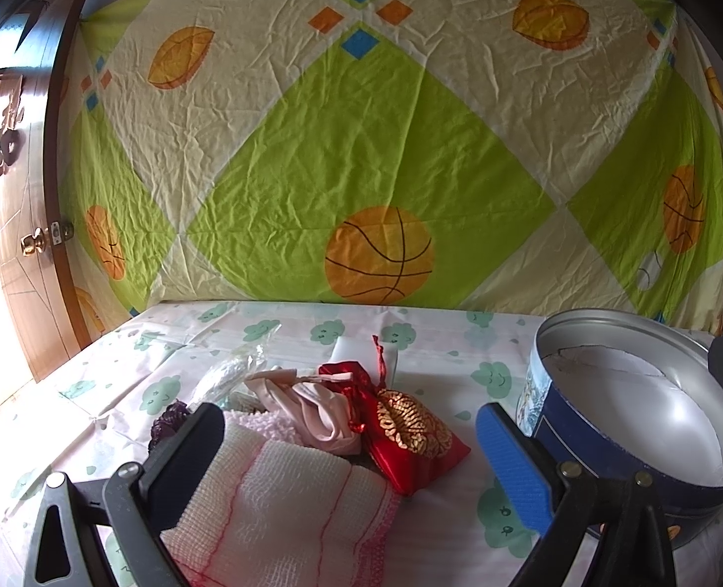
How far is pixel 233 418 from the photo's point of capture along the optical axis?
0.539 feet

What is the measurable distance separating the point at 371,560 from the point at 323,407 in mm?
95

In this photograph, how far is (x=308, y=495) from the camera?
116 mm

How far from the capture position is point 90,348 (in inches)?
13.16

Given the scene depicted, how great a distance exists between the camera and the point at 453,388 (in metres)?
0.268

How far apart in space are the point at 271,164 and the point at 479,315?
351 millimetres

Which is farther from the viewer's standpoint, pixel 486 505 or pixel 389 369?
pixel 389 369

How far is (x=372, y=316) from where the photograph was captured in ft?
1.376

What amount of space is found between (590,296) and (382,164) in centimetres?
37.0

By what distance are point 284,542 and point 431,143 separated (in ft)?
1.265

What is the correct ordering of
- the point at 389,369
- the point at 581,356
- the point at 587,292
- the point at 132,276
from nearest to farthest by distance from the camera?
the point at 389,369 → the point at 581,356 → the point at 587,292 → the point at 132,276

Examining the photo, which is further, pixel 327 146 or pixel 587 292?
pixel 587 292

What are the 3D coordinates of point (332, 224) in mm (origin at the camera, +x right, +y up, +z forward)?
(-36, 90, 383)

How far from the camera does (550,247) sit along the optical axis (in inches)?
14.32

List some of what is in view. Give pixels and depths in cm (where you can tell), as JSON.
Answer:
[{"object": "pink cloth", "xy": [318, 411], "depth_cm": 17.9}, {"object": "round blue tin", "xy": [621, 411]}, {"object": "clear plastic bag", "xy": [229, 372]}, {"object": "basketball-print sheet", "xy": [358, 154], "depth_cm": 34.4}, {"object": "wooden door", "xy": [16, 218]}]

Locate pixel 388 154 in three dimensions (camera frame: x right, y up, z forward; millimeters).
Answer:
(34, 169, 338)

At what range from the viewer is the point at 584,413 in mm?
203

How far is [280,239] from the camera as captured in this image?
0.404 meters
